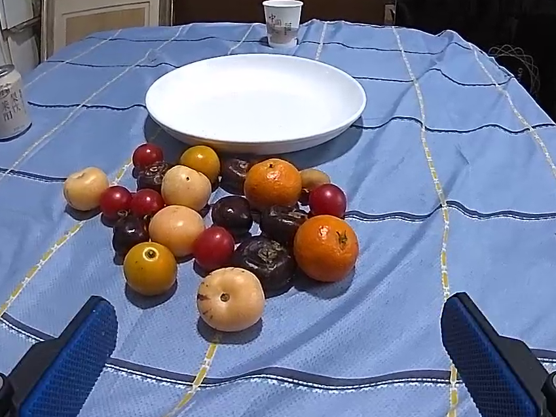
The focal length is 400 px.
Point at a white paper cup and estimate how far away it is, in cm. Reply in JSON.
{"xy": [280, 12], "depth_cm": 67.2}
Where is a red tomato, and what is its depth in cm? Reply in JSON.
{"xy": [215, 245], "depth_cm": 27.5}
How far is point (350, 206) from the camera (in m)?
0.342
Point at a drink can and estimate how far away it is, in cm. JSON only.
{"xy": [0, 88], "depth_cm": 41.2}
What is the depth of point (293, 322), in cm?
24.8
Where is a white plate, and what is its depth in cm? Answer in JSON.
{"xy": [237, 103], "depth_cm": 49.9}
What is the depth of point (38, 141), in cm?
44.3
